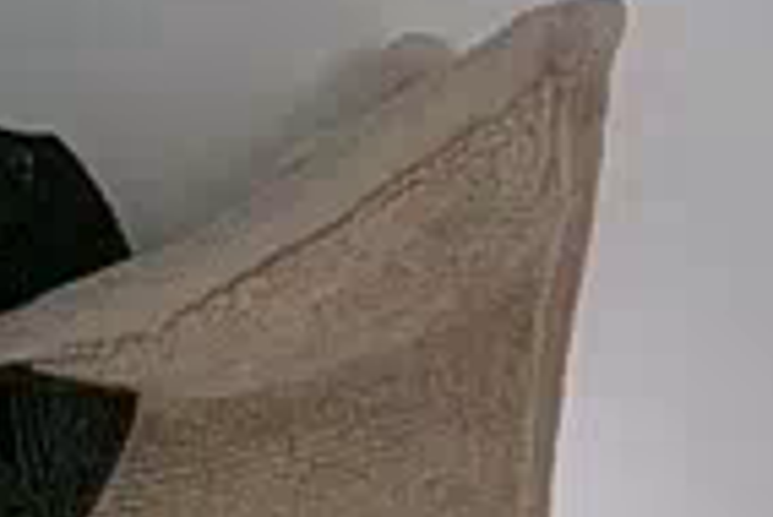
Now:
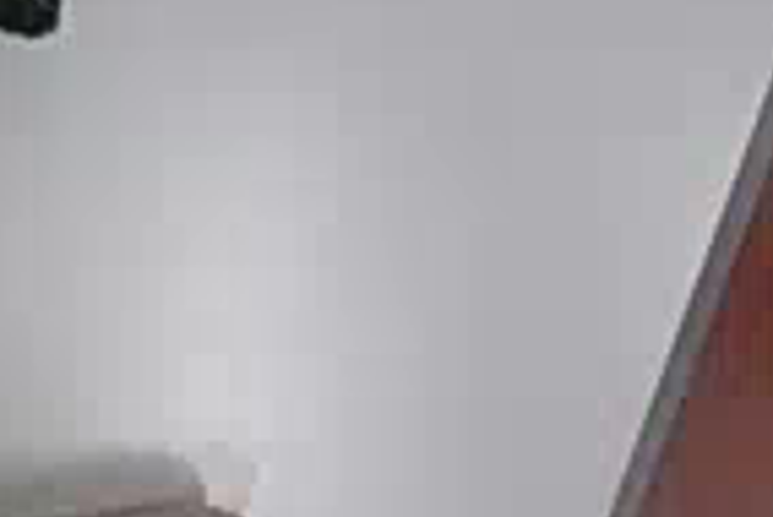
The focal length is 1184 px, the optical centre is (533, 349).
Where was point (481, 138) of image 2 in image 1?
[761, 378]
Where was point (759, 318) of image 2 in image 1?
out of view
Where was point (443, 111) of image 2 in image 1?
[709, 358]
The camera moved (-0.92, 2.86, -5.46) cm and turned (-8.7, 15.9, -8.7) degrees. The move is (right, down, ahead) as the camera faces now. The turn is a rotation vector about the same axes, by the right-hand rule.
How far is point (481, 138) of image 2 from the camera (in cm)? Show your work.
Same point in image 1: (761, 378)
Lens distortion: small
Without the rotation = (761, 378) rotated by (8.7, -15.9, 8.7) degrees = (437, 207)
Parallax in y = 207 − 138 = 69 px
Pixels from centre = 207 − 349 = -142 px
Depth = (focal length × move down − pixels from centre × move ahead) / parallax = (1184 × 2.86 − (-142) × (-5.46)) / 69 = (3386.24 − 775.32) / 69 = 2610.92 / 69 = 37.8 cm
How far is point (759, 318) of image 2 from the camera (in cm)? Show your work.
Same point in image 1: out of view, so can't triangulate
Estimated depth ≈ 254.6 cm
